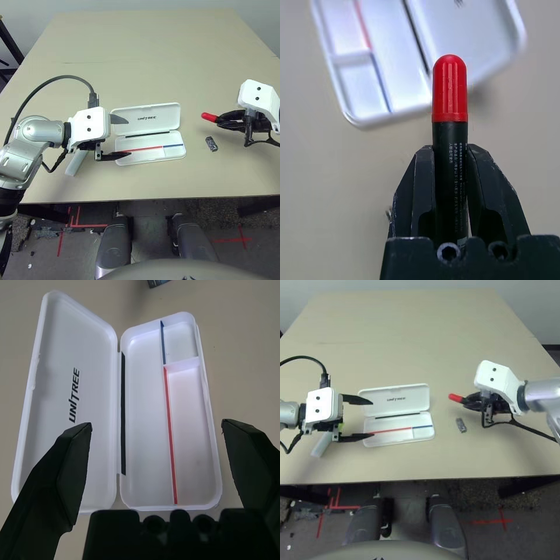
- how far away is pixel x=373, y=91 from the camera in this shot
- It's roughly 21.6 cm from the lens.
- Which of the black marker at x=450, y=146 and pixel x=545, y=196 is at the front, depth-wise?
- The black marker at x=450, y=146, I think.
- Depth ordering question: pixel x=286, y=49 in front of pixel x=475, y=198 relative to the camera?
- No.
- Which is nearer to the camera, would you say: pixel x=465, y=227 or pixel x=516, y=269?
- It looks like pixel x=516, y=269 is nearer.
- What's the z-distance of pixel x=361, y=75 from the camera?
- 21.6 cm.
